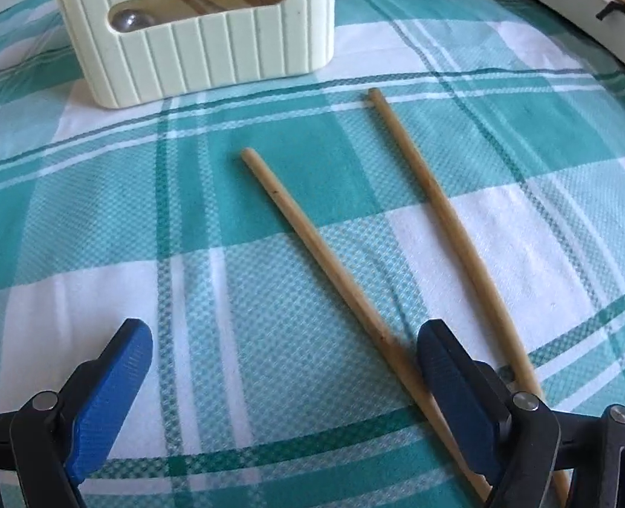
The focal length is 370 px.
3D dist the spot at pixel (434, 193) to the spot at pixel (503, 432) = 4.2 inches.
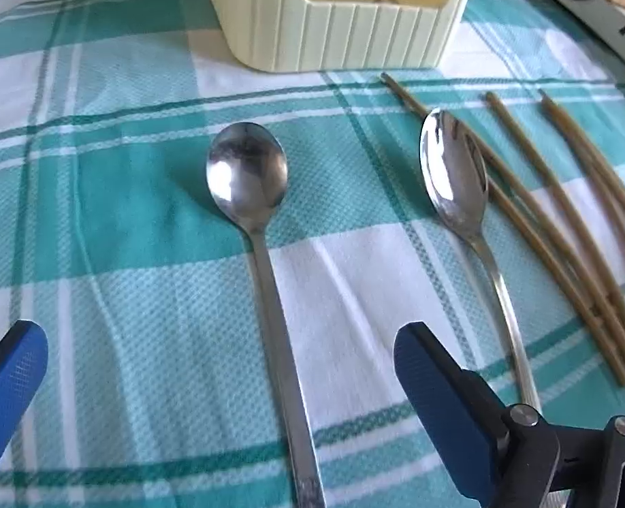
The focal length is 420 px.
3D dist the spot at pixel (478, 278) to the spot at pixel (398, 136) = 3.5 inches.
